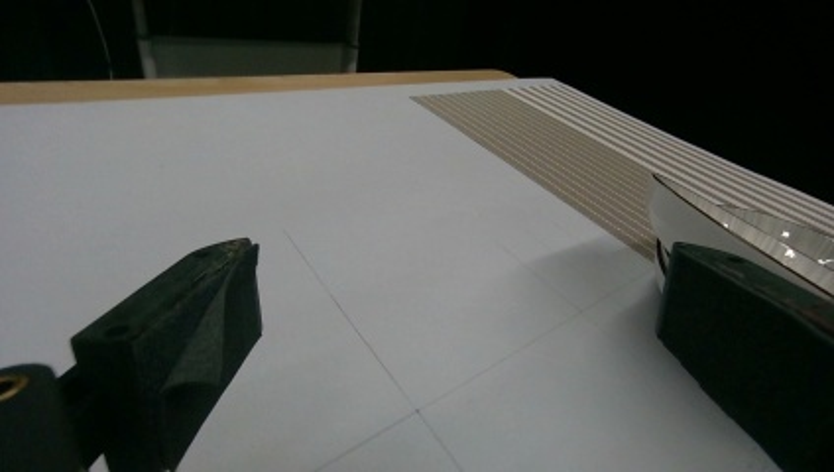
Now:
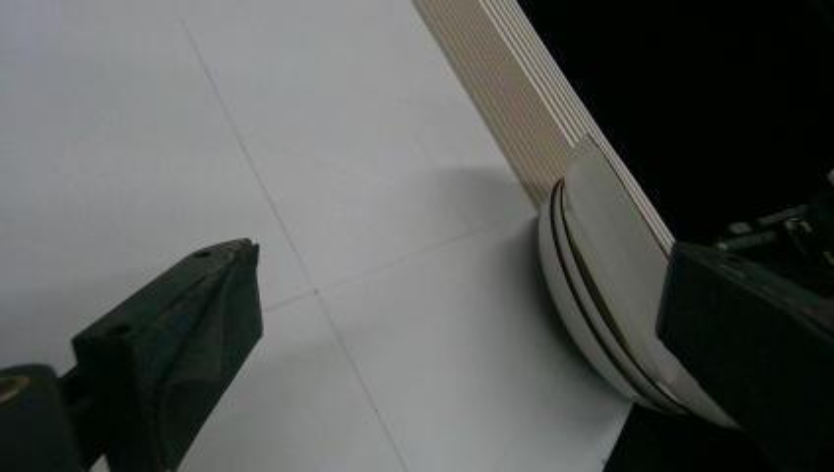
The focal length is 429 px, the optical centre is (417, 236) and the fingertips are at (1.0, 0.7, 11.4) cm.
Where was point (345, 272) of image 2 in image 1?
[444, 386]
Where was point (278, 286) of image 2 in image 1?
[379, 413]
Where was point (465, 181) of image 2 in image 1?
[560, 265]
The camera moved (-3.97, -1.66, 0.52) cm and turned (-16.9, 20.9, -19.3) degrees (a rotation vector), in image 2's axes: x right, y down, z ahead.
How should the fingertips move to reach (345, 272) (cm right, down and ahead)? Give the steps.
In image 1: (444, 386)
Lens distortion: small
With the camera's turn undone = (444, 386) rotated by (16.9, -20.9, 19.3) degrees = (257, 233)
Parallax in x = 257 - 345 = -88 px
Pixels from centre = 257 - 417 = -160 px
Depth = (focal length × move right - pixels from centre × move ahead) / parallax = (429 × (-3.97) - (-160) × 0.52) / (-88) = (-1703.13 - (-83.2)) / (-88) = -1619.93 / (-88) = 18.4 cm
Right of the camera = (x - centre x) × depth / focal length = (345 - 417) × 18.4 / 429 = -3.1 cm
Down from the camera = (y - centre y) × depth / focal length = (272 - 236) × 18.4 / 429 = 1.5 cm
Offset = (right, down, depth) - fingertips = (-3.1, 1.5, 18.4) - (1.0, 0.7, 11.4) = (-4.1, 0.8, 7.0) cm
Between the fingers? no
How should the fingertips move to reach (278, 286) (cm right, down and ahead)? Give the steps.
In image 1: (379, 413)
Lens distortion: small
With the camera's turn undone = (379, 413) rotated by (16.9, -20.9, 19.3) degrees = (178, 241)
Parallax in x = 178 - 278 = -100 px
Pixels from centre = 178 - 417 = -239 px
Depth = (focal length × move right - pixels from centre × move ahead) / parallax = (429 × (-3.97) - (-239) × 0.52) / (-100) = (-1703.13 - (-124.28)) / (-100) = -1578.85 / (-100) = 15.8 cm
Right of the camera = (x - centre x) × depth / focal length = (278 - 417) × 15.8 / 429 = -5.1 cm
Down from the camera = (y - centre y) × depth / focal length = (286 - 236) × 15.8 / 429 = 1.8 cm
Offset = (right, down, depth) - fingertips = (-5.1, 1.8, 15.8) - (1.0, 0.7, 11.4) = (-6.1, 1.1, 4.4) cm
Between the fingers? no
